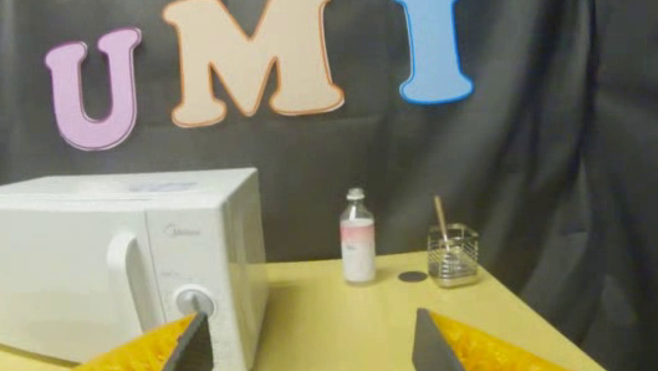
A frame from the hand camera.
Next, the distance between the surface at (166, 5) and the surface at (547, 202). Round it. Approximately 41 inches
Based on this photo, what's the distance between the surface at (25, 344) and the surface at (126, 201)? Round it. Approximately 12 inches
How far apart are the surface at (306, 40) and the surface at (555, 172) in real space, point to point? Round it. Approximately 26 inches
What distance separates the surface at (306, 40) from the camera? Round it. Approximately 31 inches
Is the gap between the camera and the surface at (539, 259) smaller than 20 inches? No
